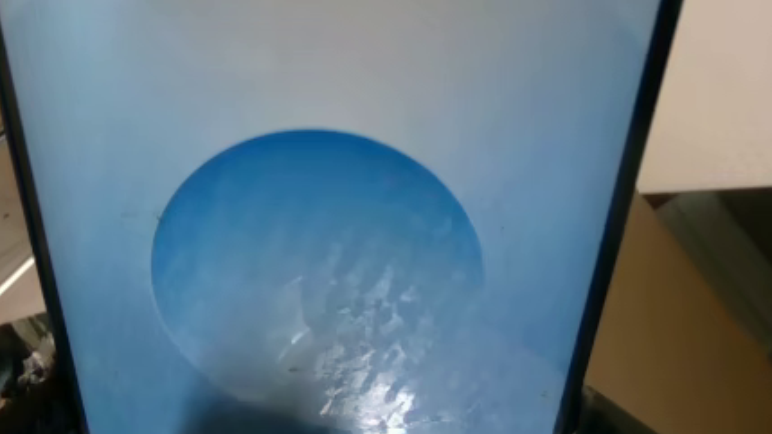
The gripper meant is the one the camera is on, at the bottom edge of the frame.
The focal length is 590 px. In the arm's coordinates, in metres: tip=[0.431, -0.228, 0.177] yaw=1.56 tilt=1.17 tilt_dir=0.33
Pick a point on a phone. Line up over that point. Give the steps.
Phone: pixel (328, 71)
Going straight down, the gripper lands at: (320, 412)
Gap right in the image ≈ 0.030 m
Gap up in the image ≈ 0.030 m
Image right, in the arm's axes = (cos(yaw), sin(yaw)) = (cos(1.56), sin(1.56)) = (0.011, 1.000)
Image up, in the arm's axes = (-sin(yaw), cos(yaw)) = (-1.000, 0.011)
Move = gap right × image right + gap up × image up = 0.030 × (0.011, 1.000) + 0.030 × (-1.000, 0.011) = (-0.030, 0.030) m
New position = tip + move = (0.431, -0.228) + (-0.030, 0.030) = (0.401, -0.198) m
Distance to move = √((-0.030)² + 0.030²) = 0.042 m
Lined up already (within 0.02 m)? 0.042 ≥ 0.02, so no
